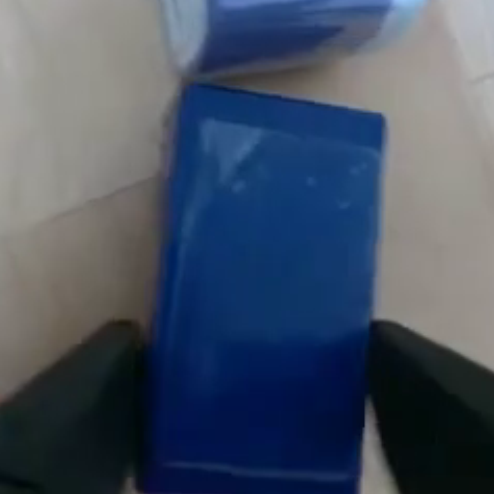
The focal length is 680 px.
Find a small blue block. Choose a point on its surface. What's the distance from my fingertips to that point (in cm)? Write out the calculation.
Where the fingertips would meet: pixel (249, 343), depth ~ 11.0 cm
Small blue block: pixel (261, 319), depth ~ 9.6 cm
Forward = object depth - fingertip depth = 9.6 - 11.0 = -1.4 cm
Right of the fingertips ~ 0.1 cm
Down from the fingertips ~ -0.6 cm
Total distance = sqrt(forward**2 + right**2 + down**2) = sqrt((-1.4)**2 + 0.1**2 + (-0.6)**2) = 1.5 cm
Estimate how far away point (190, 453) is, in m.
0.092
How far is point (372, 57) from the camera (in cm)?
12.8
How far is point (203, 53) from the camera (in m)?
0.099
